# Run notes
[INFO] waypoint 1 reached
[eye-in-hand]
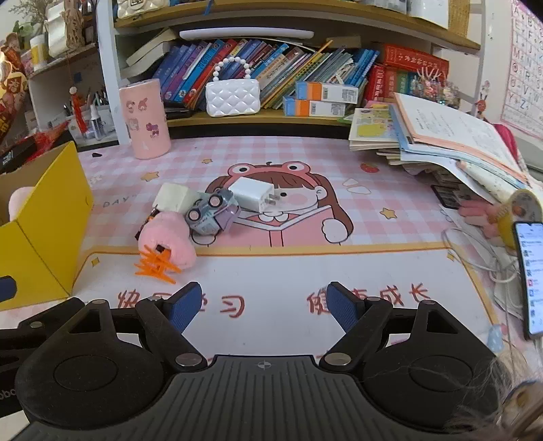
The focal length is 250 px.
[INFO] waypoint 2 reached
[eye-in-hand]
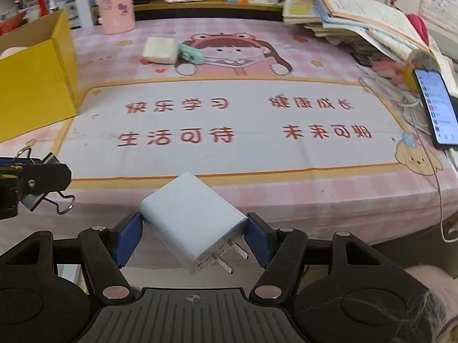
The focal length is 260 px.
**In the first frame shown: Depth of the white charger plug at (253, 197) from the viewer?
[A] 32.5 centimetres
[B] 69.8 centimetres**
[A]

